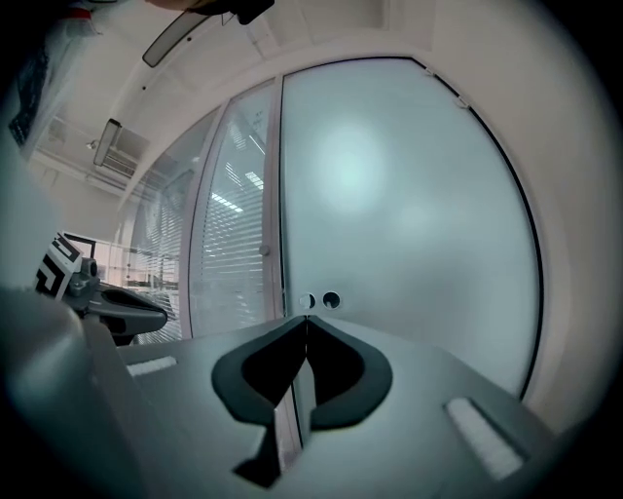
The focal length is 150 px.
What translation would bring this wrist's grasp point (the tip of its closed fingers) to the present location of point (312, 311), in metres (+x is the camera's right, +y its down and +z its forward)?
(0.013, 0.118, 0.251)

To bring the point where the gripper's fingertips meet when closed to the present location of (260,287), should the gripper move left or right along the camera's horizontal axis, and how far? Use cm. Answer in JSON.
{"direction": "left", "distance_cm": 13.4}

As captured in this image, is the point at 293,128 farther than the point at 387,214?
Yes

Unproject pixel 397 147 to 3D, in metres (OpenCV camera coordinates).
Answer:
(0.271, -0.302, 0.369)

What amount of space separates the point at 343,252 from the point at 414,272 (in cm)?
18.3

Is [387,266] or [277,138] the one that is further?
[277,138]

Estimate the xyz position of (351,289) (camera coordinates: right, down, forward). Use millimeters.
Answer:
(101, 110, 343)

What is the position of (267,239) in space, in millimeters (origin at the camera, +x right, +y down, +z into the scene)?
(-123, -16, 407)

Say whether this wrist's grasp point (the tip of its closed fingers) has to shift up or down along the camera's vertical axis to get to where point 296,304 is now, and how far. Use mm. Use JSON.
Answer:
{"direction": "down", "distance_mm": 106}

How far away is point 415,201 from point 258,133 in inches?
25.08

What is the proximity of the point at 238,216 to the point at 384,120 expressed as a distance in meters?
0.612

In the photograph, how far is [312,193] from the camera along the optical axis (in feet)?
1.357

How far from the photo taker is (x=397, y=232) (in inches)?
13.23

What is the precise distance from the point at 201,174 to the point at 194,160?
0.209 metres

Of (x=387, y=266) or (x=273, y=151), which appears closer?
(x=387, y=266)

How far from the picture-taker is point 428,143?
1.120 ft

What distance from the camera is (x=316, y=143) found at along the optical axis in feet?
1.453

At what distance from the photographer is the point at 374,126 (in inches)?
15.76

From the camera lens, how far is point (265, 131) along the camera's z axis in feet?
1.652

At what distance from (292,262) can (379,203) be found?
283 millimetres

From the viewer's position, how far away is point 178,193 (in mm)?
612

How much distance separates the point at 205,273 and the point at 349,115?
0.783 meters

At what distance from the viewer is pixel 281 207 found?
0.432 m

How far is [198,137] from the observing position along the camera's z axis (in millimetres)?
693

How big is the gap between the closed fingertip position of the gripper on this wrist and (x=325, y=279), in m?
0.264
